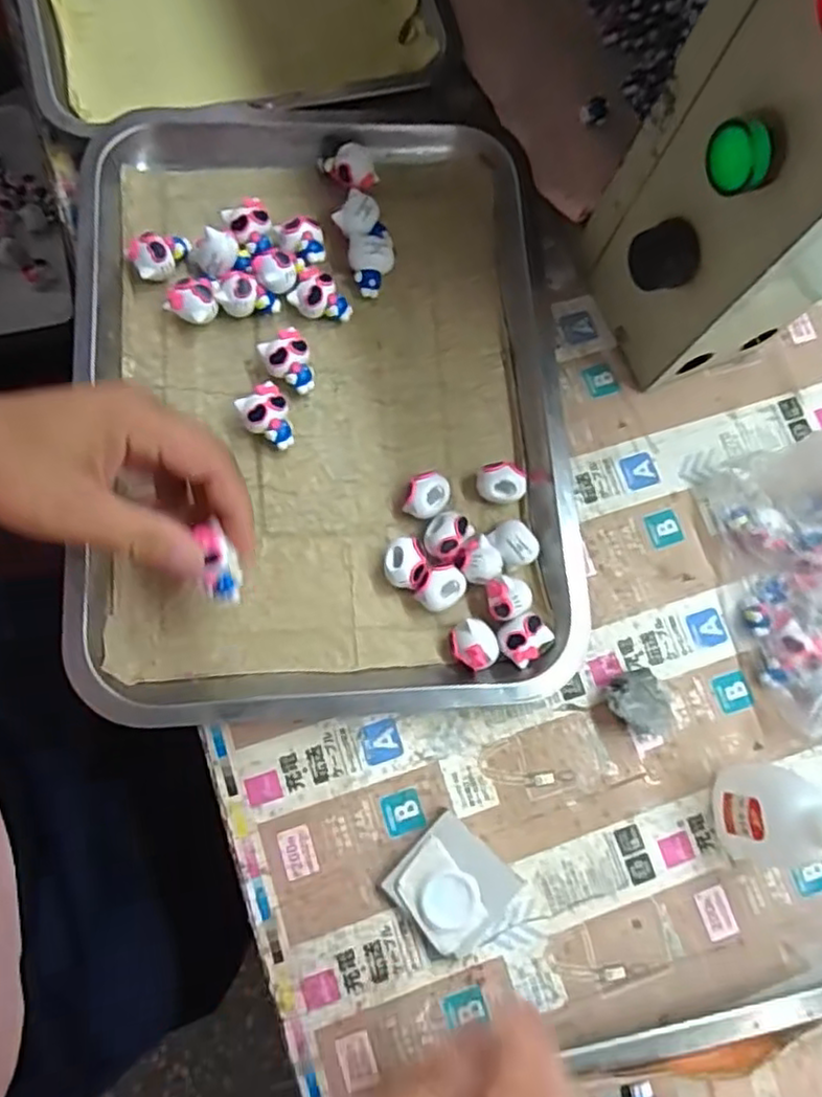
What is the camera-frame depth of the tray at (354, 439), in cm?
38.7
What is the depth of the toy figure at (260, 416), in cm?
37.6
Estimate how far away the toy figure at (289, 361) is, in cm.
38.4
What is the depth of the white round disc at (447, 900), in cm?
32.8
